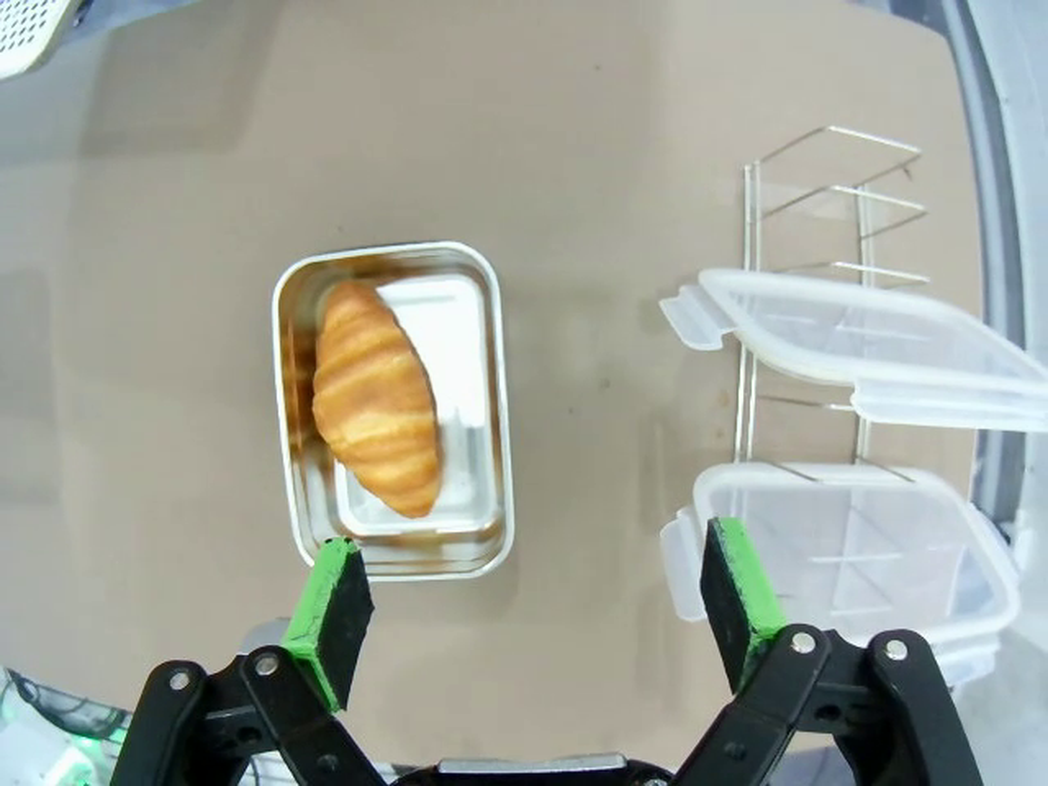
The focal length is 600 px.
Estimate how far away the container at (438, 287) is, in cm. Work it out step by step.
Actual size: about 13.4 cm
Endpoints: (278, 421), (507, 406)
Apparent size = sqrt((507 - 278)^2 + (421 - 406)^2) = 229 px
Depth = focal length * actual size / apparent size = 600 * 13.4 / 229 = 35.1 cm
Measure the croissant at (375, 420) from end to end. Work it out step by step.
Actual size: about 13.4 cm
Endpoints: (356, 282), (387, 505)
Apparent size = sqrt((387 - 356)^2 + (505 - 282)^2) = 225 px
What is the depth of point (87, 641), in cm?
39.3
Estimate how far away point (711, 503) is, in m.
0.31
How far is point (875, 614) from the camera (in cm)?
25.1
